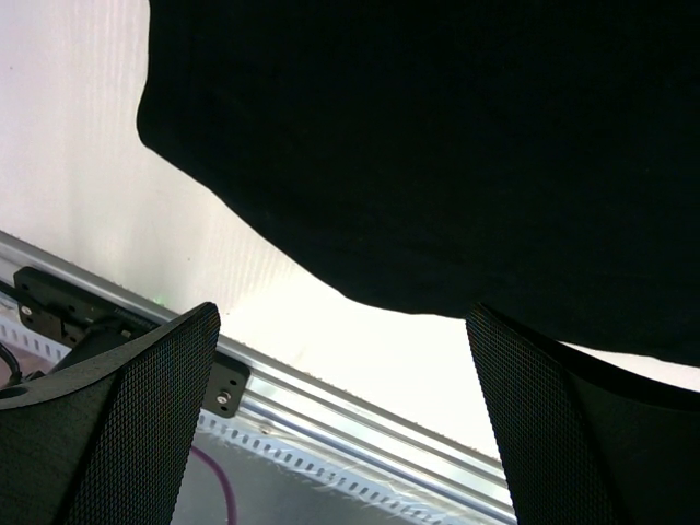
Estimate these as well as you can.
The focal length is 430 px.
Is point x=258, y=25 nearer to the camera than point x=657, y=294, or the other way round? Tell me briefly.
Answer: Between point x=657, y=294 and point x=258, y=25, the one closer to the camera is point x=258, y=25.
Tell me how far it is between point x=258, y=25 and point x=152, y=498. Tell me briefly.
Answer: In the real scene, point x=258, y=25 and point x=152, y=498 are separated by 19.0 centimetres, point to point.
Is point x=415, y=119 less than 35 centimetres away from where the picture was taken? Return a boolean.
Answer: True
Need to know how much deeper point x=61, y=73 is than point x=152, y=498. Tell me briefly.
Answer: From the camera, point x=61, y=73 is more distant than point x=152, y=498 by 13.3 centimetres.
Please estimate how far point x=167, y=117 lies from point x=415, y=119. Tell me briefly.
Answer: Point x=167, y=117 and point x=415, y=119 are 12.3 centimetres apart.
Distance between point x=61, y=73 and point x=657, y=294 please
Tell me briefly.
Answer: Taking depth into account, point x=61, y=73 and point x=657, y=294 are 34.5 centimetres apart.
What's the depth to point x=382, y=62? Tell me briefly.
Answer: Seen from the camera, point x=382, y=62 lies at a depth of 19.3 centimetres.
Can you tell how far point x=167, y=117 is from the camera? Tell me briefly.
Answer: Relative to the camera, point x=167, y=117 sits at a depth of 21.4 centimetres.
